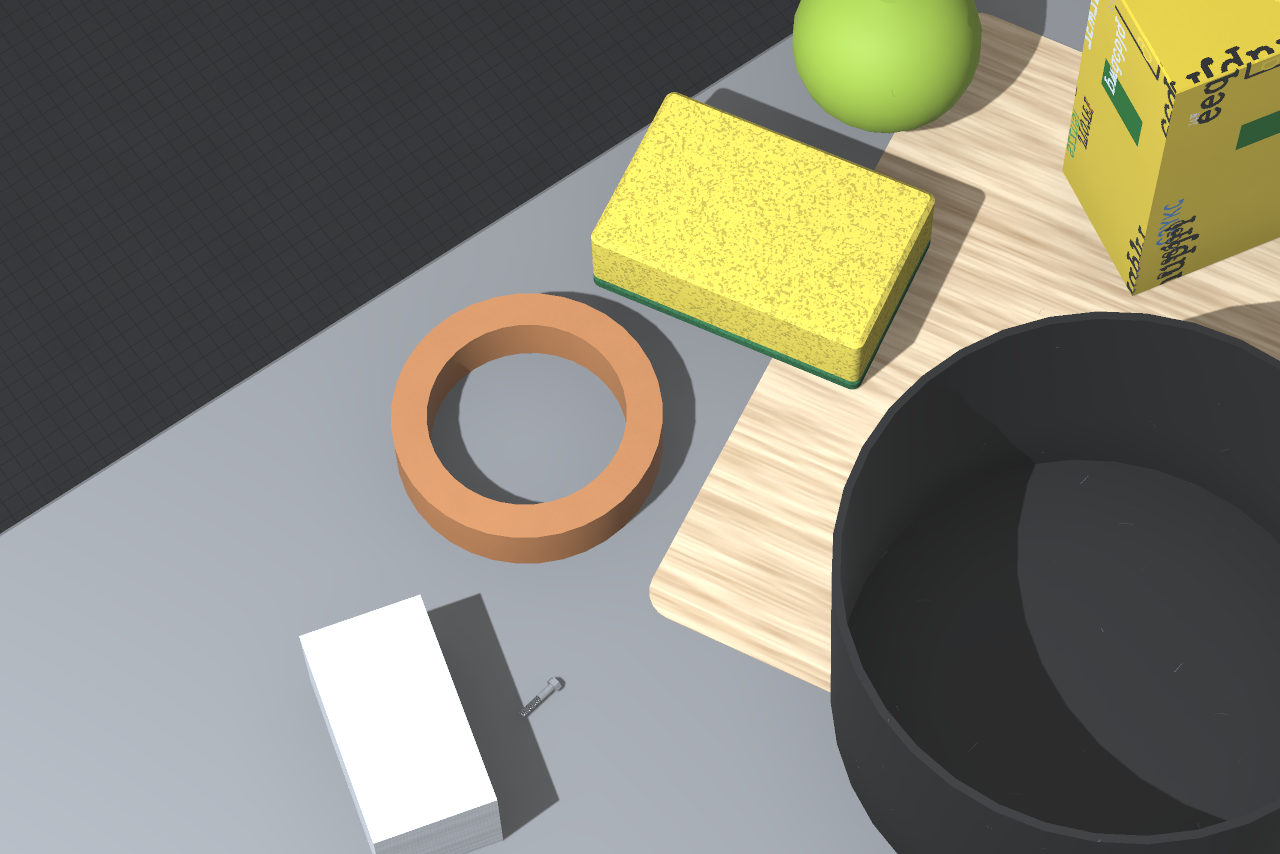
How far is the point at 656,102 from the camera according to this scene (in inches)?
98.67

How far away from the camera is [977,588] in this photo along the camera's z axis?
1.415 m

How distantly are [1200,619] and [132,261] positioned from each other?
3.925 feet

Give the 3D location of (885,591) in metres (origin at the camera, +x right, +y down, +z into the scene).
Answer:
(0.092, 0.062, 1.416)

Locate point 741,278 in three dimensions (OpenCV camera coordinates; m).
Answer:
(0.039, -0.057, 1.436)

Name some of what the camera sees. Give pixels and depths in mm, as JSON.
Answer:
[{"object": "sponge", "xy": [762, 239], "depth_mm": 1444}]

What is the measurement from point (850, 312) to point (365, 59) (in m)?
1.145

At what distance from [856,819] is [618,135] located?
116.8cm

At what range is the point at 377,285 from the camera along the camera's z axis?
96.45 inches

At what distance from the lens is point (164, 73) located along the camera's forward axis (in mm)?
2522

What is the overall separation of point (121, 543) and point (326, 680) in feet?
0.395

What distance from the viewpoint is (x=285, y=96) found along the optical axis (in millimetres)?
2513

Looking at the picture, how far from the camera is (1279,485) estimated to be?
1.391 meters

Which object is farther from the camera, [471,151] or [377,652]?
[471,151]

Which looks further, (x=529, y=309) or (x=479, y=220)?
(x=479, y=220)

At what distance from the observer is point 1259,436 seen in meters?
1.375

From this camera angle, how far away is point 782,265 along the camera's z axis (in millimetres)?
1438

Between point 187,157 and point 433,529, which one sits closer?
point 433,529
